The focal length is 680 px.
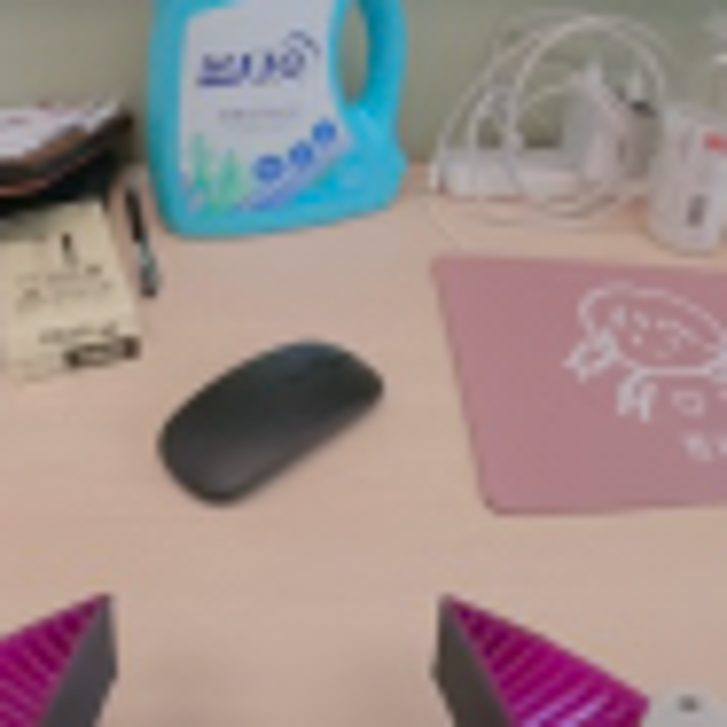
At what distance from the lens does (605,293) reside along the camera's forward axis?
431 mm

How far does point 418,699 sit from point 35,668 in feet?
0.49

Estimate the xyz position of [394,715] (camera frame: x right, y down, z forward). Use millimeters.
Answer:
(14, 122, 216)

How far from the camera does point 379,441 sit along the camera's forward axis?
0.32m

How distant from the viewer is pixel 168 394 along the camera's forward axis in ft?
1.09

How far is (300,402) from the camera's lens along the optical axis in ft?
1.01

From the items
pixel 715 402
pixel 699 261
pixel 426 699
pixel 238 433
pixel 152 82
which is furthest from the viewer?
pixel 699 261

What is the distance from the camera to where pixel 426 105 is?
1.770 feet

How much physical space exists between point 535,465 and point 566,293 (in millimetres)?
154

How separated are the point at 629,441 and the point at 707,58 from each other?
0.28 m

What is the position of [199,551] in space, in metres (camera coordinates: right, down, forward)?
(-0.065, 0.076, 0.264)

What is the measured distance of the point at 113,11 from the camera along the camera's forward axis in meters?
0.47

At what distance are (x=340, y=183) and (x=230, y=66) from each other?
11.4 cm

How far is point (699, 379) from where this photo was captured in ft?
1.21

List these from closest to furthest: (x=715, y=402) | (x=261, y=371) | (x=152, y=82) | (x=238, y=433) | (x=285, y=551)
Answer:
(x=285, y=551) < (x=238, y=433) < (x=261, y=371) < (x=715, y=402) < (x=152, y=82)

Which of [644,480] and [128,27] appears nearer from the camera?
[644,480]

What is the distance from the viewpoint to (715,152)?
1.387ft

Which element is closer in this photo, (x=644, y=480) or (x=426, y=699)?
(x=426, y=699)

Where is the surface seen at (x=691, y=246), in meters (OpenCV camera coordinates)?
(0.252, -0.087, 0.473)

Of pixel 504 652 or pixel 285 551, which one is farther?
pixel 285 551

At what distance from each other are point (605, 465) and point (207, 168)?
293 mm

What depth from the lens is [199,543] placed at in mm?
267

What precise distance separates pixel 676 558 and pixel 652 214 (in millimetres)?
304
